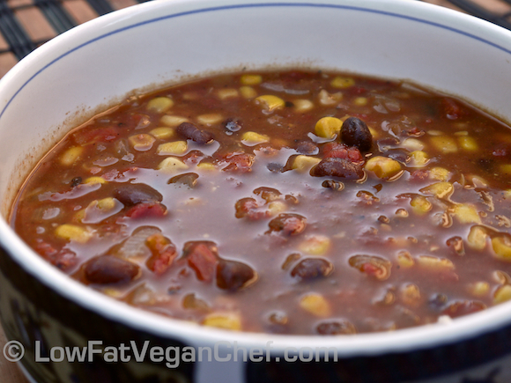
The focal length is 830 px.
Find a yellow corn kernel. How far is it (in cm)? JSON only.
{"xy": [224, 320], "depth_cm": 17.5}
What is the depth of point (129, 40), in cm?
23.9
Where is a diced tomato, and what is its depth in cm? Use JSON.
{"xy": [160, 254], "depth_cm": 19.4}
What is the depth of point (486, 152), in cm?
23.1
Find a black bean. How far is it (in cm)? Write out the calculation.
Pixel: (110, 270)
Edges: (84, 269), (139, 270)
Size in pixels = sqrt((139 - 84)**2 + (270 - 269)**2) = 55 px
Physical size ~ 1.2 cm
Distance = focal length * physical size / size in pixels = 830 * 1.2 / 55 = 18.1 cm
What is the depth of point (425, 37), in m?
0.244
